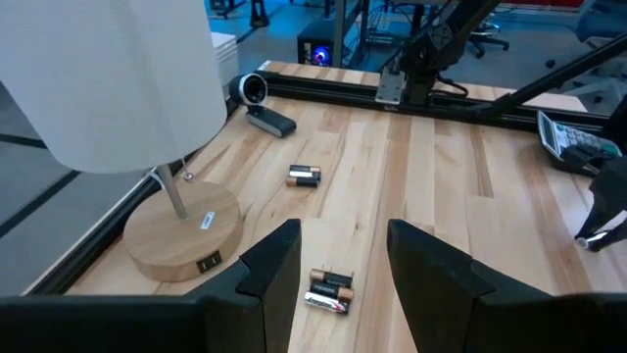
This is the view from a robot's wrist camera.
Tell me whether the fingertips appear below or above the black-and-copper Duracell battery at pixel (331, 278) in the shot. above
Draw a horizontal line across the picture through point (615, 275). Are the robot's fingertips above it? yes
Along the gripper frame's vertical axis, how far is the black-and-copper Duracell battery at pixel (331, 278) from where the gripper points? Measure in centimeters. 17.1 cm down
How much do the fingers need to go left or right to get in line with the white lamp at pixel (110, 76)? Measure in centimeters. 14.6 cm left
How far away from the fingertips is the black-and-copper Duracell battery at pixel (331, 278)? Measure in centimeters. 26.5 cm
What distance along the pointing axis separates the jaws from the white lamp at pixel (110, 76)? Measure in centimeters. 12.0 cm
